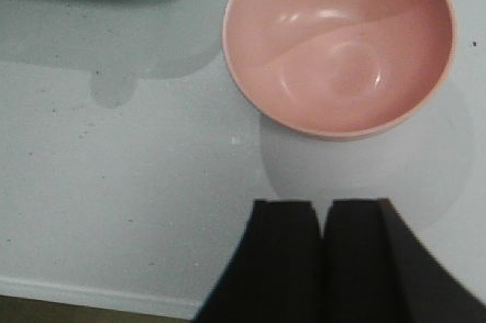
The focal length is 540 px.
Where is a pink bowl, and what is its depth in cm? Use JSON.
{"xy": [339, 28], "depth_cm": 36.0}
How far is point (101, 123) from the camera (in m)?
0.358
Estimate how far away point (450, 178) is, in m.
0.334
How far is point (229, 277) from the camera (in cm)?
8.5
